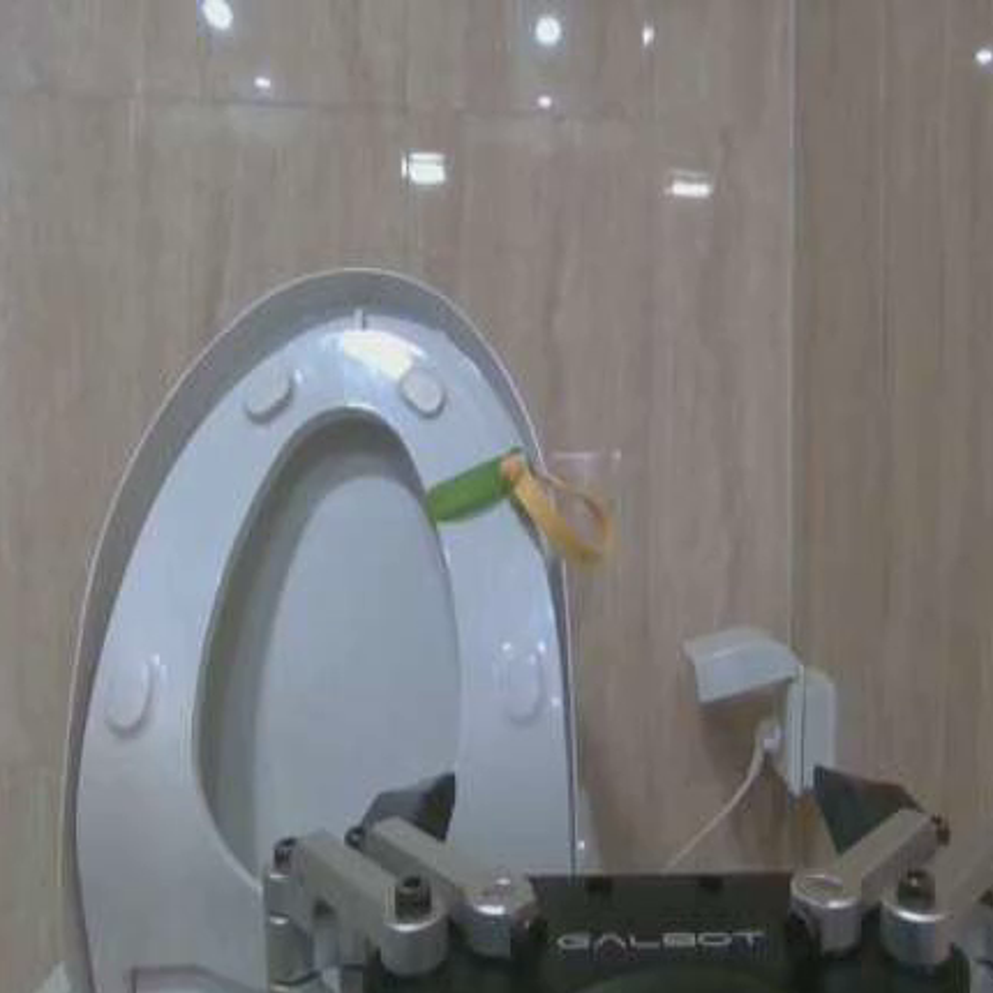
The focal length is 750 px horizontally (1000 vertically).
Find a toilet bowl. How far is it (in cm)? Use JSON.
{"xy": [303, 647], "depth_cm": 63.3}
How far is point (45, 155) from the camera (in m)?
0.866
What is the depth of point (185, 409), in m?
0.617
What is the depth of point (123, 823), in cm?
55.0
